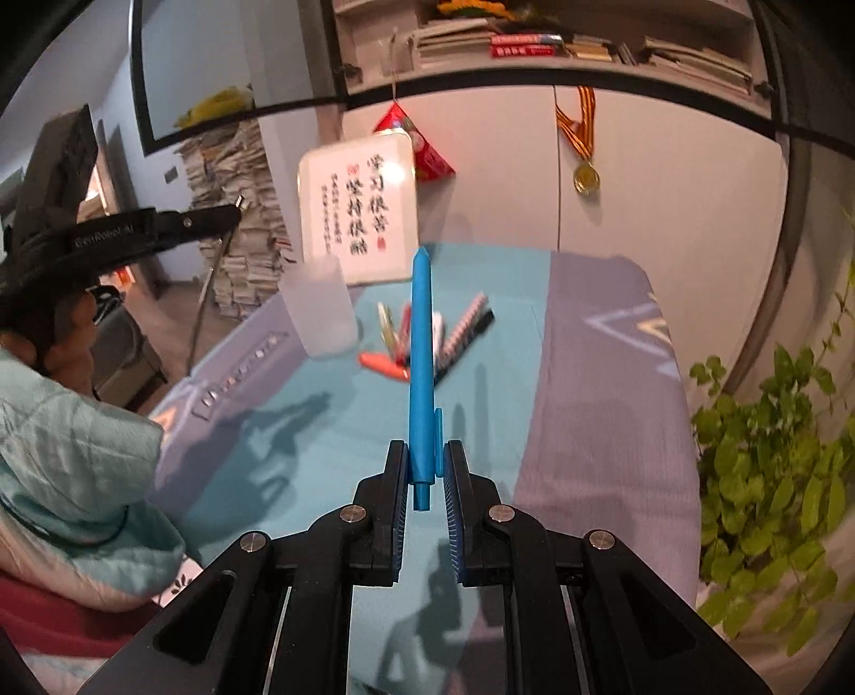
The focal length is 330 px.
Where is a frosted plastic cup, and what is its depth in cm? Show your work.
Position in the image: (319, 305)
Edge pixels: (289, 316), (350, 298)
Size in the image = sqrt((350 - 289)**2 + (316 - 298)**2) = 64 px
Physical size ~ 6.8 cm
Distance = focal length * physical size / size in the image = 330 * 6.8 / 64 = 35.1 cm
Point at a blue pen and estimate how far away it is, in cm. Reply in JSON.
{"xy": [421, 342], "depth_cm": 14.6}
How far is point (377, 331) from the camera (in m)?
0.390
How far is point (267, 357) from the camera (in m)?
0.381
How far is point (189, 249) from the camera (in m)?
2.015
